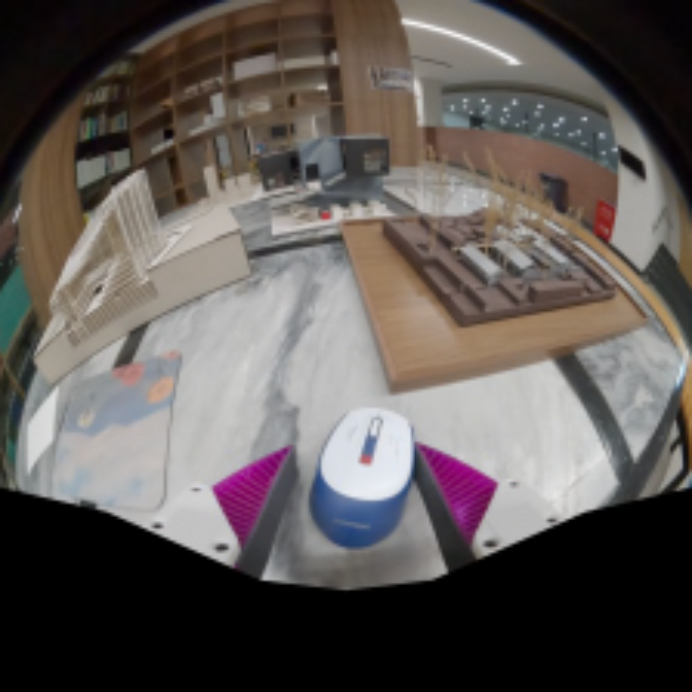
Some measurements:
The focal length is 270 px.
the spot at pixel <335, 362> observed depth (m): 0.275
the spot at pixel <529, 430> camera range (m): 0.194
deeper of the spot at pixel <233, 233> and the spot at pixel <273, 146>: spot at pixel <273, 146>
camera distance difference the spot at pixel <264, 128> vs the spot at pixel <477, 322> (m): 3.761
the spot at pixel <430, 458> distance to camera (m): 0.136
distance between the spot at pixel <273, 146> and the spot at pixel <233, 233> (m): 5.873
